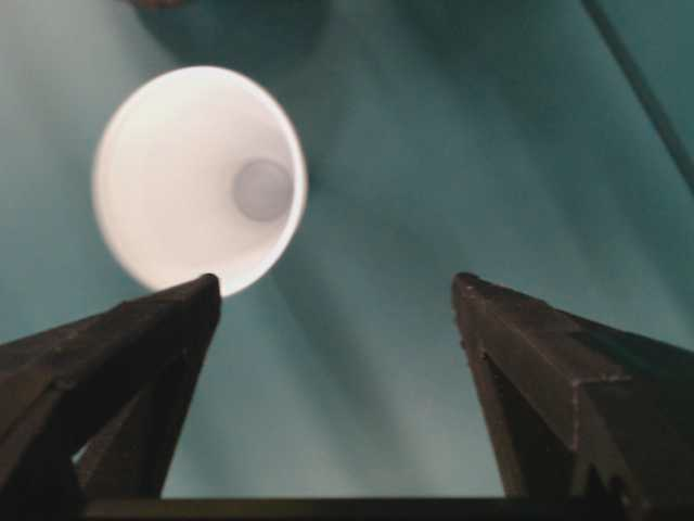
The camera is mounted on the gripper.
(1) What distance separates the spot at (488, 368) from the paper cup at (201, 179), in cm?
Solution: 20.8 cm.
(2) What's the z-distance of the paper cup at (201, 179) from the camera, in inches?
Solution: 11.4 in.
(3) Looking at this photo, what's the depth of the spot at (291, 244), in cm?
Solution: 30.7 cm.
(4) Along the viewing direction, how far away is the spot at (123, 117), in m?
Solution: 0.251 m.
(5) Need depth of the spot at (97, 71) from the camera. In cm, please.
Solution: 31.5 cm.
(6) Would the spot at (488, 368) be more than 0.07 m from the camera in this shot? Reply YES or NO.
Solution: YES.
